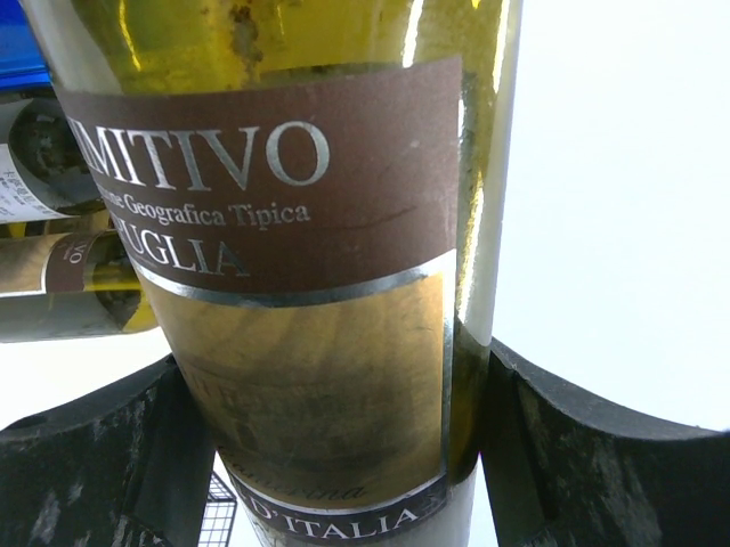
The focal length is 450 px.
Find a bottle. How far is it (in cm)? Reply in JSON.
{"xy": [70, 285], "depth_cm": 27.5}
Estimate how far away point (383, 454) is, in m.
0.09
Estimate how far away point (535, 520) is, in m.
0.08
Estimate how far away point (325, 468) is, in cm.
8.7
